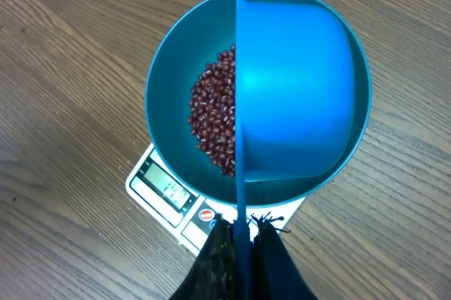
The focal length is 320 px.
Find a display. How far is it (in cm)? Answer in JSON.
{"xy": [156, 176], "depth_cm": 32.2}
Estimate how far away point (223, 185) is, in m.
0.252
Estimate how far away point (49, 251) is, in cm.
34.4
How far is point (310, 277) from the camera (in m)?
0.299
